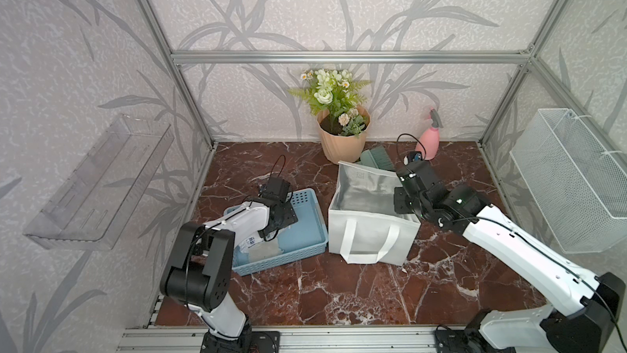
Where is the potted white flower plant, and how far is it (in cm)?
(342, 121), 103.2 cm
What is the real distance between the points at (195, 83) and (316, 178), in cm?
56.2
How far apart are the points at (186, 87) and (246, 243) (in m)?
0.601
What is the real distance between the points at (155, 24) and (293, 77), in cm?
44.0
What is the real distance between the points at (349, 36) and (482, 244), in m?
0.737
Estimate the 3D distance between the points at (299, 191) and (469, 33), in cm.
75.6
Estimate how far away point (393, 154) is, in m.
1.196
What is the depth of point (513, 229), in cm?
47.3
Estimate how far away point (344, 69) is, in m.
1.009
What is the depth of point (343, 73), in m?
0.988
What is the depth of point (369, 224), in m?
0.741
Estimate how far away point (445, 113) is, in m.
1.181
